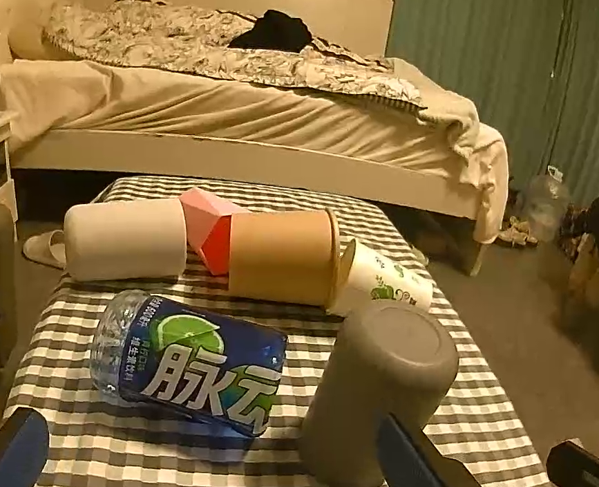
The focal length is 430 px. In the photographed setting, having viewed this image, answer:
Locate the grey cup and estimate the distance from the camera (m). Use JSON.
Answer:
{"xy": [379, 393], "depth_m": 0.195}

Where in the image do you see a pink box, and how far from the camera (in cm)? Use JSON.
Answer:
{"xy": [210, 230], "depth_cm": 37.7}

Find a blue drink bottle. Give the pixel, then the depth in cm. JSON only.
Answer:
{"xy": [189, 362], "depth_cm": 21.9}

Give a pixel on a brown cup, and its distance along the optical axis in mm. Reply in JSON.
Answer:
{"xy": [282, 256], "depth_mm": 340}

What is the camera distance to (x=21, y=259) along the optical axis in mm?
1143

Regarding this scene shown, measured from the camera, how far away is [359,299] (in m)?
0.349

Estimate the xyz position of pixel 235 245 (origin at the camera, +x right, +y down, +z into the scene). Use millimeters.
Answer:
(-51, 2, 338)

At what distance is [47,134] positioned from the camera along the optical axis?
1.176m

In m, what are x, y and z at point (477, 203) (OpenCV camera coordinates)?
(0.709, -0.169, 1.578)

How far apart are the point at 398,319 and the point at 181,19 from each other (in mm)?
1900

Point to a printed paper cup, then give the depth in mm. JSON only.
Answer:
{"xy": [383, 282], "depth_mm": 351}

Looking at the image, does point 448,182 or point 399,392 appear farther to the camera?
point 448,182

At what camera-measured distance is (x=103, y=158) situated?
4.097 ft

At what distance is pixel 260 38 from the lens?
1.756m

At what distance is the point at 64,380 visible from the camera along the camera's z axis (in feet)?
0.805

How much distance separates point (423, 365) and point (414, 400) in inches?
0.70

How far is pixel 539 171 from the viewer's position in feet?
10.883

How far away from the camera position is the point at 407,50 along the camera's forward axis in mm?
2788

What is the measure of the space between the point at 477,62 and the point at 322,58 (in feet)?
5.733

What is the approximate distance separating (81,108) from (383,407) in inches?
52.63

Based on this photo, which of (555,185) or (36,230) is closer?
(36,230)

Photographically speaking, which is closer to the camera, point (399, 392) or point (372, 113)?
point (399, 392)

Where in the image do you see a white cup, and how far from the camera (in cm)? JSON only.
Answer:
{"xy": [127, 241], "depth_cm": 33.1}
